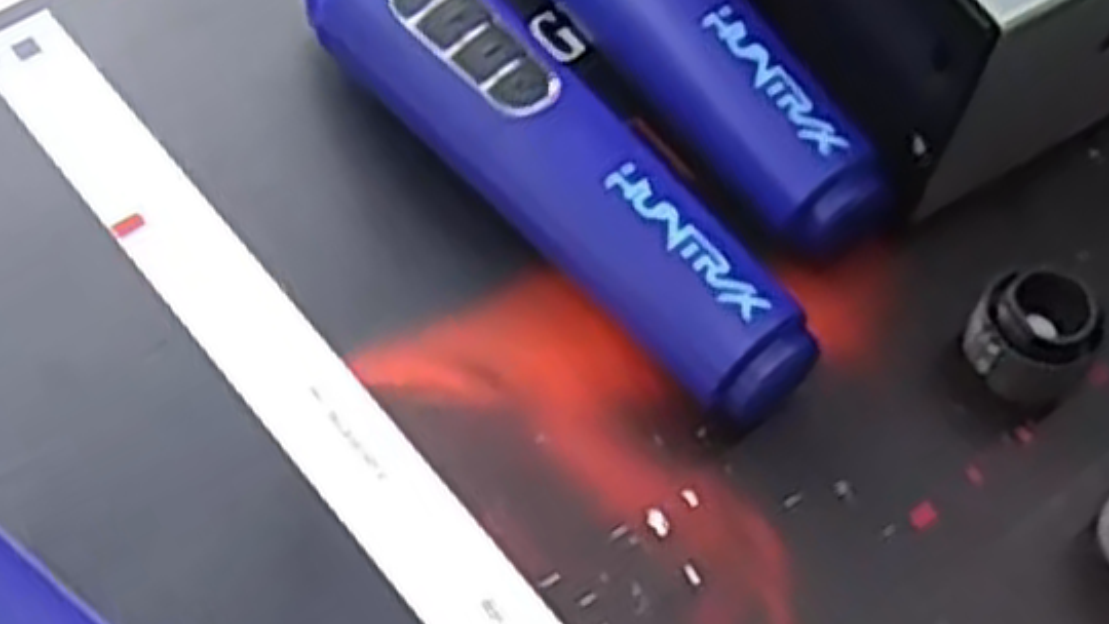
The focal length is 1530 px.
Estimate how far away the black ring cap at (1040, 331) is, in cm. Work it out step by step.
Edges: (1032, 268), (1032, 412)
Physical size ≈ 3.4 cm
Size in the image = 412 - 268 = 144 px
Depth = focal length × physical size / size in the image = 1530 × 3.4 / 144 = 36.1 cm
